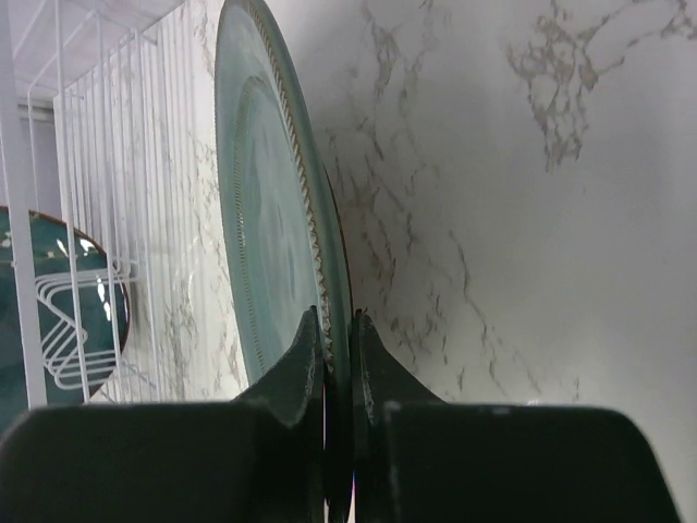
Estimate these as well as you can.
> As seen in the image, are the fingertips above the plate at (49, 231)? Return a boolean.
False
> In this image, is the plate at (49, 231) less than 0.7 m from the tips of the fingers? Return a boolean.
True
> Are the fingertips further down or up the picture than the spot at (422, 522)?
Up
